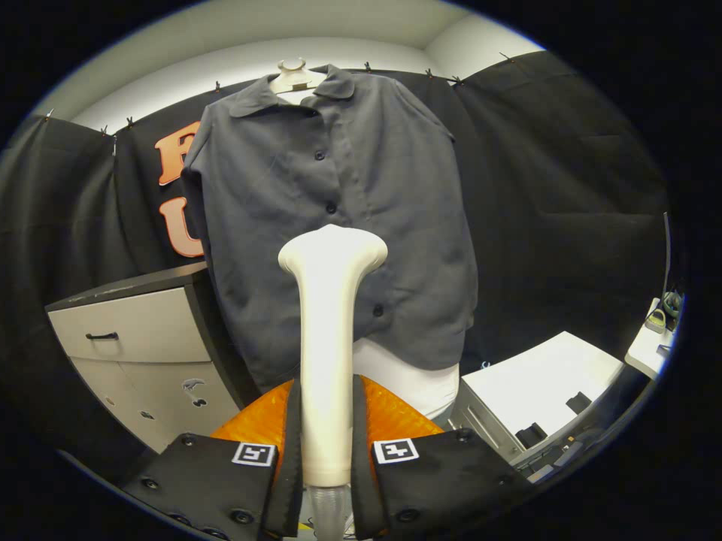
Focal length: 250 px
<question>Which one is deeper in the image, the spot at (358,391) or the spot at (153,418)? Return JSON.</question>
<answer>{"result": "spot at (153,418)"}</answer>
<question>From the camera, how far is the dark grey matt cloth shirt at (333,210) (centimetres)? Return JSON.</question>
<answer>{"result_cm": 36.3}</answer>
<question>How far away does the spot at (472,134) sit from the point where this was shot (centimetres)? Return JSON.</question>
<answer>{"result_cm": 101.8}</answer>
